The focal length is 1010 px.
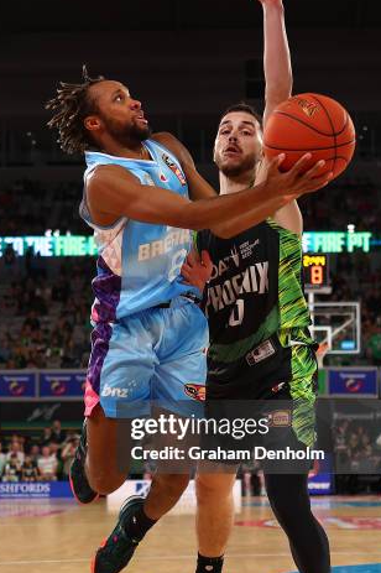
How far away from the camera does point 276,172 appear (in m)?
3.92

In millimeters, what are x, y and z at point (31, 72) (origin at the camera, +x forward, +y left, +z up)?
(35448, 5553, 7473)

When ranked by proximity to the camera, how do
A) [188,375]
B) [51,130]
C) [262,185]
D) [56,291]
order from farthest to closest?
[51,130], [56,291], [188,375], [262,185]

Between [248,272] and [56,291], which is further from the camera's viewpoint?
[56,291]

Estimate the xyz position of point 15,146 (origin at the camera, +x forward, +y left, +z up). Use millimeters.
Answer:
(37661, 6509, 5196)

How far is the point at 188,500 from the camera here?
62.0 feet

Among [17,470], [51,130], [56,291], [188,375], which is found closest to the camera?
[188,375]

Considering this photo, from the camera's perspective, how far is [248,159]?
526 centimetres

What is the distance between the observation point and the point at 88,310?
2932 cm

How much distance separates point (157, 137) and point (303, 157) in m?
1.63

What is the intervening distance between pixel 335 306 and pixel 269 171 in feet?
57.1

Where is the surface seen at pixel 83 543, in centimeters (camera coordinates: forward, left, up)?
(1132, 121, -290)

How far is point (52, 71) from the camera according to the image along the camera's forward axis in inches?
1385

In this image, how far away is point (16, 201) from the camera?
35989mm

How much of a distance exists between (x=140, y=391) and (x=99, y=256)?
2.46 ft

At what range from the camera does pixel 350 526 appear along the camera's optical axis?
13.1 meters

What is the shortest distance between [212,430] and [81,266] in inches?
1080

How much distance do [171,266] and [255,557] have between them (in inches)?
204

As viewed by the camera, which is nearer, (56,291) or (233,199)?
(233,199)

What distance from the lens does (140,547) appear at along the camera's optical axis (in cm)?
1066

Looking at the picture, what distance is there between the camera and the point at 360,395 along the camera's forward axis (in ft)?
73.1

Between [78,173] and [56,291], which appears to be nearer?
[56,291]

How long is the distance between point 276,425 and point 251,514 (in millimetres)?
11393
